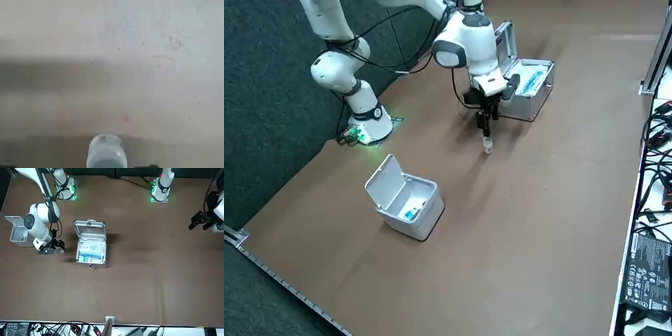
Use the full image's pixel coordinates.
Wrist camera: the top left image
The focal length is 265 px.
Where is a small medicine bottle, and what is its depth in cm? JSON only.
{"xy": [106, 166], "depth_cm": 18.7}
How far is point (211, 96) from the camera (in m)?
0.236
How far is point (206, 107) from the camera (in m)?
0.237
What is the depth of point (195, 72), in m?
0.234
